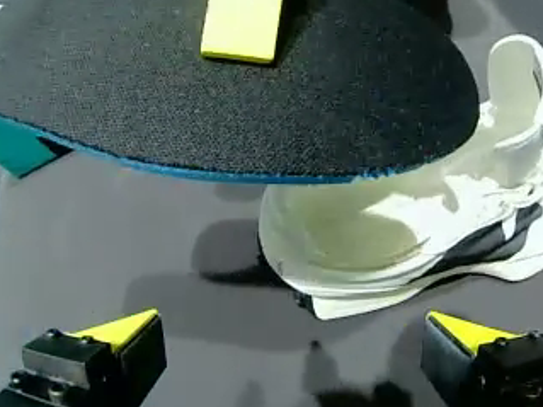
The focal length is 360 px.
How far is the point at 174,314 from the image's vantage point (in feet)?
1.005

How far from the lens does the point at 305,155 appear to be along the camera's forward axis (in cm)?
9.1

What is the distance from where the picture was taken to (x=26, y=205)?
459 millimetres

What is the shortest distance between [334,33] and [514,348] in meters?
0.106

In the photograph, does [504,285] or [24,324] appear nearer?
[504,285]

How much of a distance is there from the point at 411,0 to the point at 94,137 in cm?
46.1

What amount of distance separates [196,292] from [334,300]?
0.422 feet

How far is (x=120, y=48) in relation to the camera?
9.0 centimetres

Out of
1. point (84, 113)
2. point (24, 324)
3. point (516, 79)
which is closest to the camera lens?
point (84, 113)

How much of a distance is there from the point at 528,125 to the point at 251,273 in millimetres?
236

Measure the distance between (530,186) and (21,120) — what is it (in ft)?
0.747

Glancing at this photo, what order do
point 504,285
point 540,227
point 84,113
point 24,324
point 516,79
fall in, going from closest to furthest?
point 84,113 < point 516,79 < point 540,227 < point 504,285 < point 24,324

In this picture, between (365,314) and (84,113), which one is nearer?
(84,113)

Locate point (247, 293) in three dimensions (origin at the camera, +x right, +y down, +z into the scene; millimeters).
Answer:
(-21, 75, 294)

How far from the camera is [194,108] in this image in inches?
3.52

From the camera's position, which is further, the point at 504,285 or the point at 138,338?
the point at 504,285

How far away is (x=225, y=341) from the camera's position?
0.281m

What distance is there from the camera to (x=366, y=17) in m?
0.112

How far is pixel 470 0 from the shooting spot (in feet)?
1.203

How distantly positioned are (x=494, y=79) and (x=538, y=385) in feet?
0.501

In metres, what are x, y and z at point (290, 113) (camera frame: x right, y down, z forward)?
(0.005, -0.024, 0.094)

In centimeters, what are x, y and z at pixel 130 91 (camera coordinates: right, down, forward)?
(-3.8, -2.9, 8.7)

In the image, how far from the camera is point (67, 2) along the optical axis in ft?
0.301
